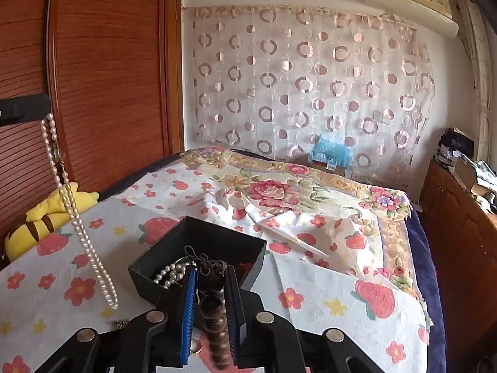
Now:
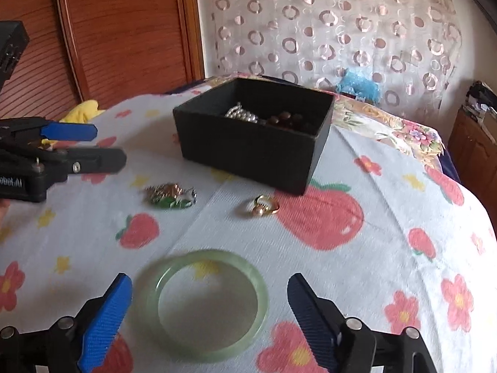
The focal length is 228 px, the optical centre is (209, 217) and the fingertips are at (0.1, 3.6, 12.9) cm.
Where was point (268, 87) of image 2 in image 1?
[211, 232]
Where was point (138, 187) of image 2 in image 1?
[106, 318]
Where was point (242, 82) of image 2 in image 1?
[191, 223]
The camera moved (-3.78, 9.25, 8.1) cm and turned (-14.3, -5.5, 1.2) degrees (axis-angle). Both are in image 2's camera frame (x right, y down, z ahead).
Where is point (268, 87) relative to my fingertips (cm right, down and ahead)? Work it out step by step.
In image 1: (211, 232)
Lens distortion: too large to triangulate
Estimated depth: about 23.7 cm
Right of the camera: about 7.0 cm
Down from the camera: about -15.7 cm
Offset = (right, down, depth) - fingertips = (7.0, -15.7, 23.7) - (0.1, 3.6, 12.9) = (6.9, -19.3, 10.8) cm
Would closing now pinch that exact spot? no
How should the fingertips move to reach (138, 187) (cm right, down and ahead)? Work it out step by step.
In image 1: (106, 318)
Lens distortion: too large to triangulate
Estimated depth: about 20.8 cm
Right of the camera: about -6.8 cm
Down from the camera: about -2.8 cm
Offset = (right, down, depth) - fingertips = (-6.8, -2.8, 20.8) - (0.1, 3.6, 12.9) = (-6.9, -6.4, 7.9) cm
Would closing now pinch that exact spot? no
